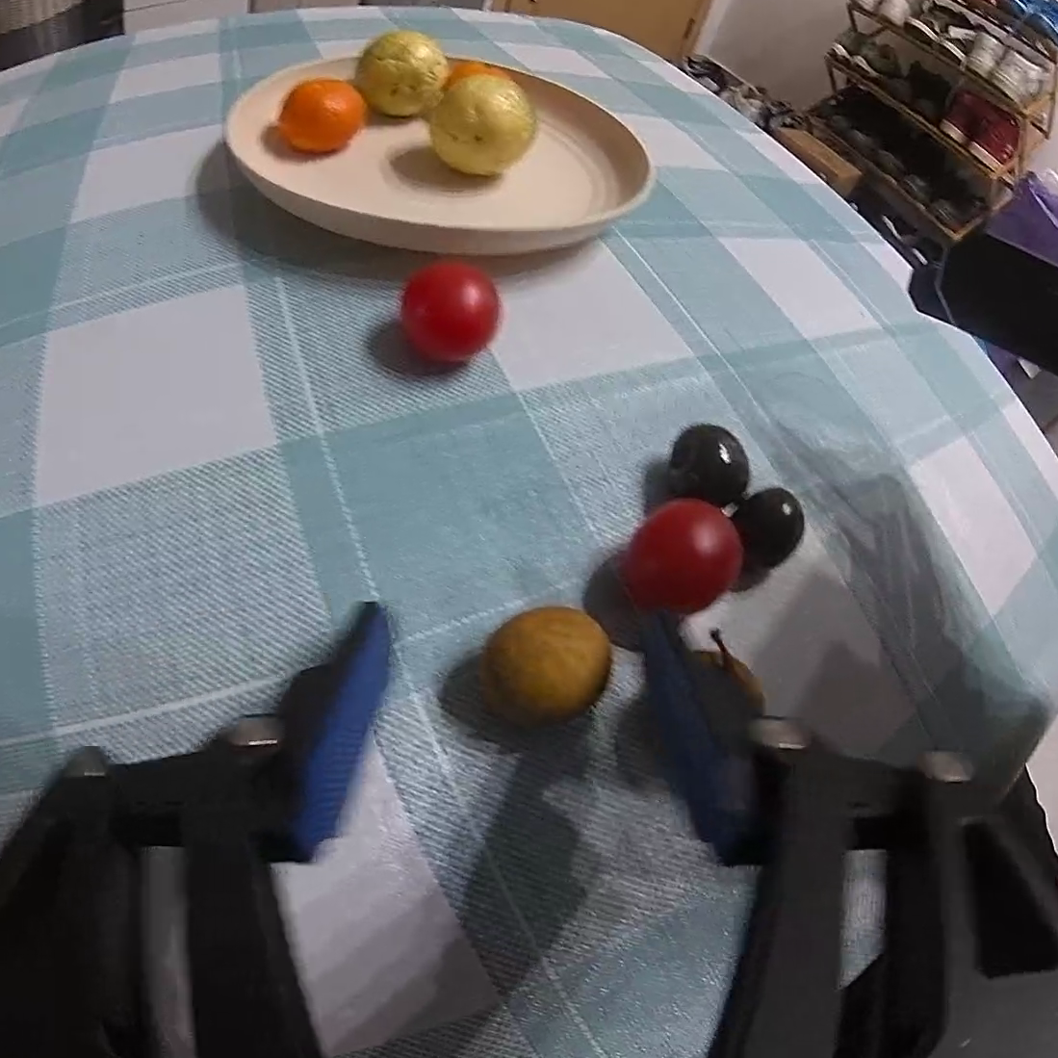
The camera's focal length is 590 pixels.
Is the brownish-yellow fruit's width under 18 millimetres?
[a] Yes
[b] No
b
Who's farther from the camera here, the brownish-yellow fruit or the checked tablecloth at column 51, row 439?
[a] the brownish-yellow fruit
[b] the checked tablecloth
b
